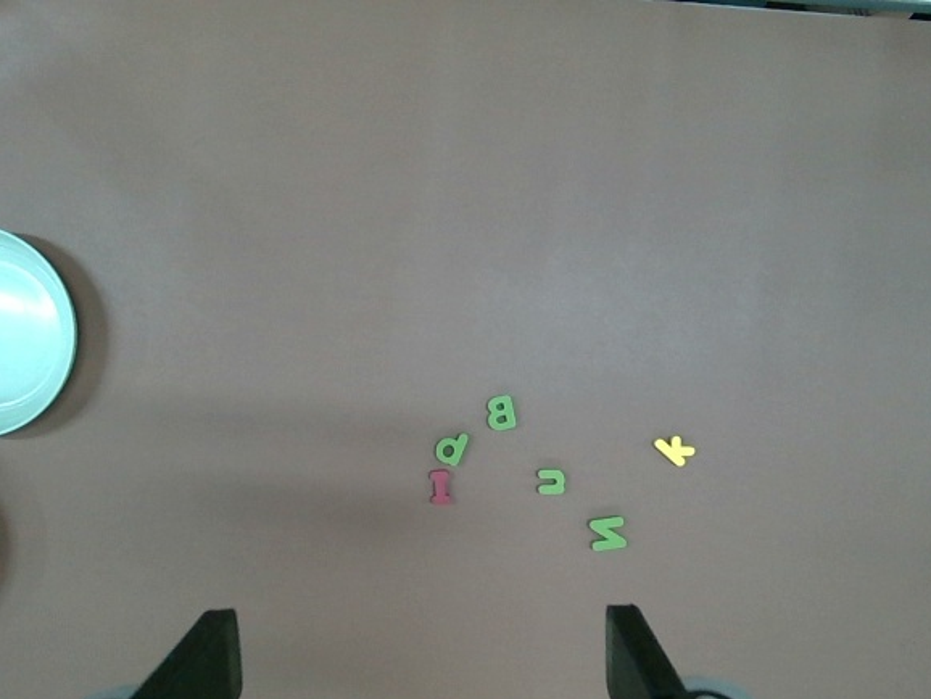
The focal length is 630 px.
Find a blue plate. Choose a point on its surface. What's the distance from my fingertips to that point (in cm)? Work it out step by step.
Where the fingertips would meet: at (424, 615), depth: about 16.4 cm
Blue plate: at (8, 306), depth: about 58.9 cm
Forward = object depth - fingertip depth = 58.9 - 16.4 = 42.5 cm
Right of the fingertips: about -42.5 cm
Down from the fingertips: about -13.8 cm
Total distance = sqrt(forward^2 + right^2 + down^2) = sqrt(42.5^2 + (-42.5)^2 + (-13.8)^2) = 61.7 cm
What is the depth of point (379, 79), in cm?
57.2
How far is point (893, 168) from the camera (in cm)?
56.2
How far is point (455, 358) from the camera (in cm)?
58.3
